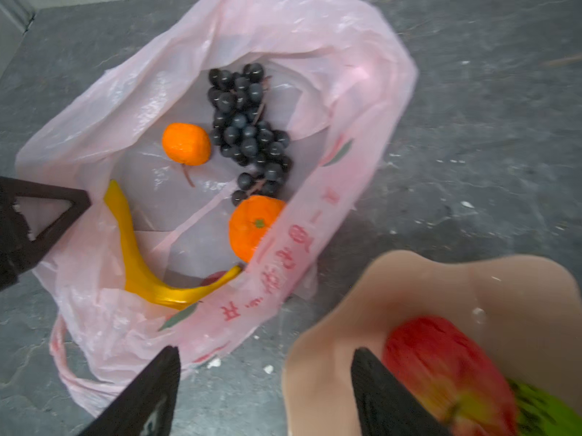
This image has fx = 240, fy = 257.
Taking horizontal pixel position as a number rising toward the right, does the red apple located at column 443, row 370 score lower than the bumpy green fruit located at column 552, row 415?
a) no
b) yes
b) yes
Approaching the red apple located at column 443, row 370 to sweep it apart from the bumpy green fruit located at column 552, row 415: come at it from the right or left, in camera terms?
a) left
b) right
b) right
